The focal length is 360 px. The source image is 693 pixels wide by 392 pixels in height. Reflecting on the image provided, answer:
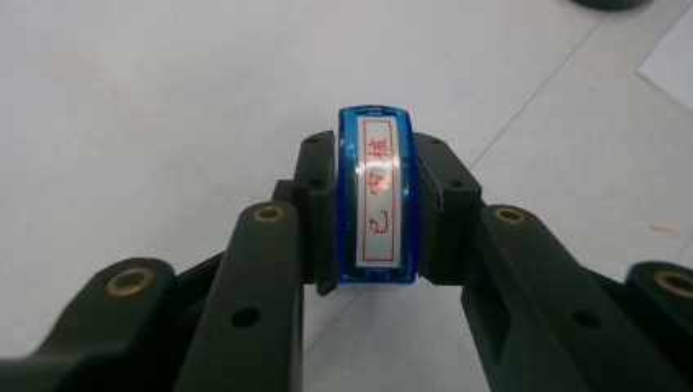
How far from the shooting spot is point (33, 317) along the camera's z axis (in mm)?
133

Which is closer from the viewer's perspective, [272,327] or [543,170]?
[272,327]

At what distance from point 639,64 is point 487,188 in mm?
110

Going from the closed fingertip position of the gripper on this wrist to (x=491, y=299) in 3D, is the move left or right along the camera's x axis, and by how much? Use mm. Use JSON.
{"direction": "right", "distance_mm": 28}

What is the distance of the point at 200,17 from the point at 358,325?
6.55 inches

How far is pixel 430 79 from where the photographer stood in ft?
0.563

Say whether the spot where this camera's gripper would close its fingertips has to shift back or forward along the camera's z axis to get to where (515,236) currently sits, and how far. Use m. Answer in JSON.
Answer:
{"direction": "back", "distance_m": 0.034}

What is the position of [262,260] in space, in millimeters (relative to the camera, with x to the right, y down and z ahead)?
(-16, 12, 66)

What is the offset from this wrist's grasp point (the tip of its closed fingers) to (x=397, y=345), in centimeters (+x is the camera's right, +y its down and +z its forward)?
(1.5, 6.2, 2.8)

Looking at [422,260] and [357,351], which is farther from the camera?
[357,351]

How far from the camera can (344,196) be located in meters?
0.100

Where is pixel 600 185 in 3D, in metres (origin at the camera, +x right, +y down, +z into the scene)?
(0.114, -0.005, 0.158)

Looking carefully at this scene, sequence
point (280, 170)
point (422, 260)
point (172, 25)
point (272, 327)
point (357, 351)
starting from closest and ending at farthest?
1. point (272, 327)
2. point (422, 260)
3. point (357, 351)
4. point (280, 170)
5. point (172, 25)

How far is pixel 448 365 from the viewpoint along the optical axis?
134 mm

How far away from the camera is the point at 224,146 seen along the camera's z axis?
0.157m

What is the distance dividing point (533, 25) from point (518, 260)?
0.551 feet

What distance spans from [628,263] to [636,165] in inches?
1.85

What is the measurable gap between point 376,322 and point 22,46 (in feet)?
0.682

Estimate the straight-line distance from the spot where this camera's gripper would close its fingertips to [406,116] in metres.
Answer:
0.025

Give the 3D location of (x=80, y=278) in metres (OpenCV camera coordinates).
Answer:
(-0.104, 0.032, 0.138)

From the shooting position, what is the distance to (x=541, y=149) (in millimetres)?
162

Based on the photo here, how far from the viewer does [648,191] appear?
15.8 cm

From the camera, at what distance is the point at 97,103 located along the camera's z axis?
0.529ft

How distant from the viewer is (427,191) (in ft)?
0.312

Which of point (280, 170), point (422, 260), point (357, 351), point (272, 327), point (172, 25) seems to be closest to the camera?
point (272, 327)

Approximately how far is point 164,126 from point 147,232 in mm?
49

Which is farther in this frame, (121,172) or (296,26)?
(296,26)
